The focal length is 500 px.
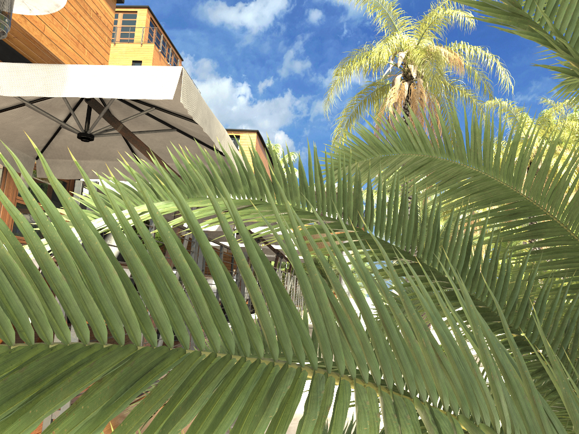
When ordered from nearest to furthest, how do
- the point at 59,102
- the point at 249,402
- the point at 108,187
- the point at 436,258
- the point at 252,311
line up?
the point at 249,402
the point at 436,258
the point at 59,102
the point at 108,187
the point at 252,311

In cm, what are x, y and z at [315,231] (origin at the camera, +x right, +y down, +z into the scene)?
(7, 7, 143)

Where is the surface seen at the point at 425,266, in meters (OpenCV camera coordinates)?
(0.38, 0.16, 1.39)

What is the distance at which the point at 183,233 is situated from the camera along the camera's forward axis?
11.0 metres

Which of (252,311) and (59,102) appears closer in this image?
(59,102)

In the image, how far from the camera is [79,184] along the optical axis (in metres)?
1.99

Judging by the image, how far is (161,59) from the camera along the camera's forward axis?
32293mm

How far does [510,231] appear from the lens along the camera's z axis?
1.88 meters

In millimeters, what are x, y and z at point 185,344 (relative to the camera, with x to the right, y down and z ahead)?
(-118, 156, 570)

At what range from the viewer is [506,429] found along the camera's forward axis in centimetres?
68

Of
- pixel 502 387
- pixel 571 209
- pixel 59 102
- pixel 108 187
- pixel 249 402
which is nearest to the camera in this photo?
pixel 249 402

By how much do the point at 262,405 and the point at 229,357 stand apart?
12cm

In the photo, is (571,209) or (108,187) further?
(108,187)

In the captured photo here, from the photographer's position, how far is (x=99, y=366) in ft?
1.55

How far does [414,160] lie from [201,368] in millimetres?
2123

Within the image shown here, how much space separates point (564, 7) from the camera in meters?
1.23

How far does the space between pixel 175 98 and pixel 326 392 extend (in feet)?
11.2

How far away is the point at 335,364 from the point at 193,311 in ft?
4.45

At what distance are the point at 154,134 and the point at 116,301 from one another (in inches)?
179

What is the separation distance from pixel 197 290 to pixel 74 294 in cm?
14

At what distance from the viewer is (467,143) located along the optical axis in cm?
226

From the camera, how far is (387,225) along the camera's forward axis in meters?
1.55
